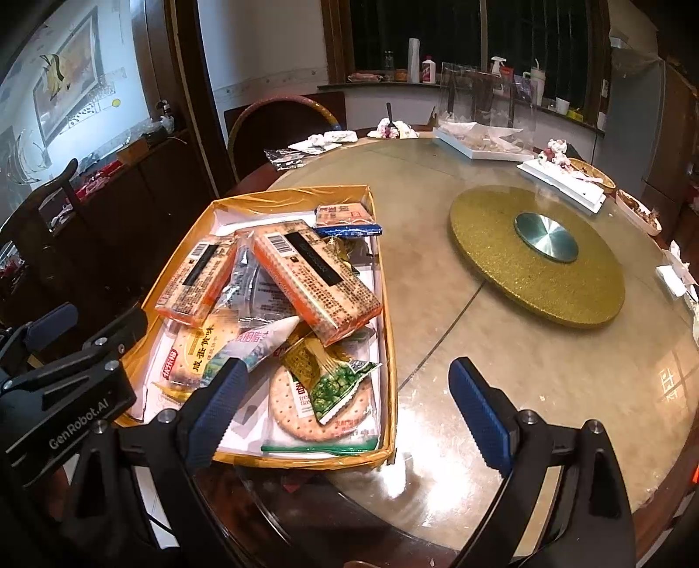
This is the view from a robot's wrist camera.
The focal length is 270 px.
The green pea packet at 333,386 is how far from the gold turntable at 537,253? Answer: 32.9 cm.
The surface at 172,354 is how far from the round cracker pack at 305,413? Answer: 12.9 cm.
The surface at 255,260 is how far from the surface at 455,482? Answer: 24.5 cm.
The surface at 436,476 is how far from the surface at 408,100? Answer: 167.0 cm.
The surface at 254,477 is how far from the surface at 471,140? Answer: 73.1 cm.
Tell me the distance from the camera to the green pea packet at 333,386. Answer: 15.8 cm.
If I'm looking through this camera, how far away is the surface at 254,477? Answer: 16.8 cm.
